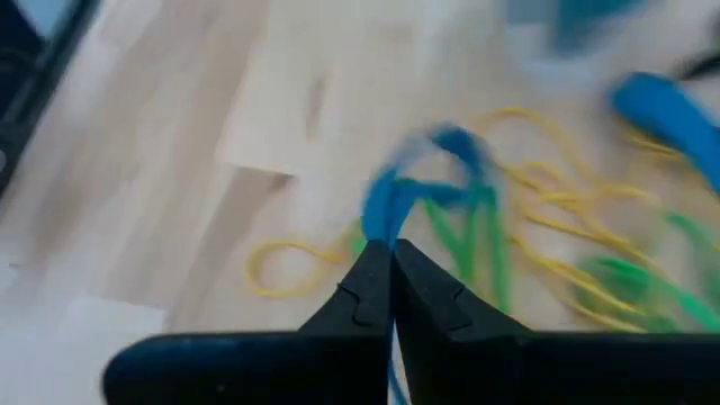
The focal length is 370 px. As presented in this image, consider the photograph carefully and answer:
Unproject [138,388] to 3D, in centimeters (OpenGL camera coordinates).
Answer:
(-2.2, -1.9, -3.6)

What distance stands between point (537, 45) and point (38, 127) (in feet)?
0.881

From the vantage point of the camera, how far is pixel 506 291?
160mm

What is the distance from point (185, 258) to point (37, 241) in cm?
6.7

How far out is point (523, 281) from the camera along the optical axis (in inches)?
6.38

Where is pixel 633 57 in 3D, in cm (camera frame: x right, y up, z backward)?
(15.7, 8.1, -20.7)

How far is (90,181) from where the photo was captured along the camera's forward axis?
0.566 feet

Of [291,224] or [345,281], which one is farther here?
[291,224]

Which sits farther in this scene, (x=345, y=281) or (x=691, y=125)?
(x=691, y=125)

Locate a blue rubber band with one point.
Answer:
[396,197]

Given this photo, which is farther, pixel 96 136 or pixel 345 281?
pixel 96 136

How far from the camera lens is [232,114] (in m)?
0.187

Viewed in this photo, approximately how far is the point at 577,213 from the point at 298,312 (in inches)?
5.41

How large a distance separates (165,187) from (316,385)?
16.4cm

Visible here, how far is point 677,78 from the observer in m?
0.203

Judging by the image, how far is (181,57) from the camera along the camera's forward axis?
0.651ft

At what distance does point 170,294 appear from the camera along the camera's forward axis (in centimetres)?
15.7

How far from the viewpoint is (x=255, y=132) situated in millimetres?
184
